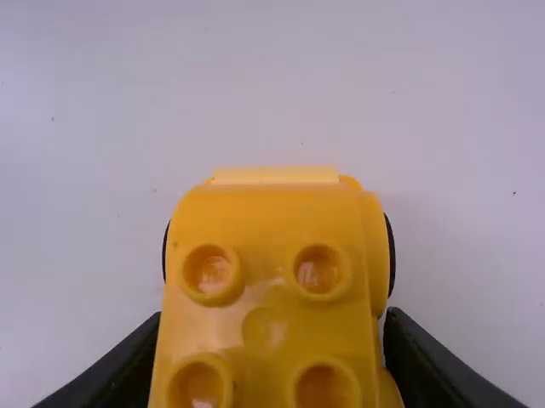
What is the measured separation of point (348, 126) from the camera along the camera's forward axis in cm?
13.6

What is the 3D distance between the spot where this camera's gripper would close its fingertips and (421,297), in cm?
4.9

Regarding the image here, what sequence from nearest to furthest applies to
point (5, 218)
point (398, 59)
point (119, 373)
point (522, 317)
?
point (119, 373) < point (522, 317) < point (5, 218) < point (398, 59)

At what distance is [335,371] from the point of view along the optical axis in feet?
0.199

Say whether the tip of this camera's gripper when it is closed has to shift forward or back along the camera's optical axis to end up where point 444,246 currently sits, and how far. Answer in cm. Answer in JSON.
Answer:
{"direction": "forward", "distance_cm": 1.9}

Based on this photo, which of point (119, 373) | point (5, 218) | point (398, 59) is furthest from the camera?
point (398, 59)

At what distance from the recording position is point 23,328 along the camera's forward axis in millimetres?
111

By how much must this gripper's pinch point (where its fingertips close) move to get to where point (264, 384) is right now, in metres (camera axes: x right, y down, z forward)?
(-0.002, -0.002, -0.034)

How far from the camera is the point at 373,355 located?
0.063 meters

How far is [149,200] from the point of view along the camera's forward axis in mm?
128

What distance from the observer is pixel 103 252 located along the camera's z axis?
0.120m

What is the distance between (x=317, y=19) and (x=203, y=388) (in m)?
0.165

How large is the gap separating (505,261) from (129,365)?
0.116 meters

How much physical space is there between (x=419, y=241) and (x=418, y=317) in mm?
25

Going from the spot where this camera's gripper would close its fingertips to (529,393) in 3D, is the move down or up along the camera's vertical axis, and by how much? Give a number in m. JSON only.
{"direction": "down", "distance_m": 0.019}

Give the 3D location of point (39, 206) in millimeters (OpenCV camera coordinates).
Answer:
(-91, 0, 129)

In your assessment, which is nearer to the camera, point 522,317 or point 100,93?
point 522,317

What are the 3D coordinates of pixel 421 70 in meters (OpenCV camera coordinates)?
(0.065, -0.061, 0.146)

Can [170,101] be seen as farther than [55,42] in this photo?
No

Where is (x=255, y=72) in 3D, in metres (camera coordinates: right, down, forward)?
(-0.008, -0.061, 0.151)

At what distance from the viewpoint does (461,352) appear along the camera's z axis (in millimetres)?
100

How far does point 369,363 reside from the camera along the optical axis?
0.062 meters

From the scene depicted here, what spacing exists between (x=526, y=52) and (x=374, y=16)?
69 millimetres

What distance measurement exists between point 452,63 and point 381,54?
3.1 centimetres

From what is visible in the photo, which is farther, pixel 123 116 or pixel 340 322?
pixel 123 116

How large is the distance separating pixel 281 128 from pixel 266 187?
0.226 ft

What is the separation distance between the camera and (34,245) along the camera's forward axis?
12.3cm
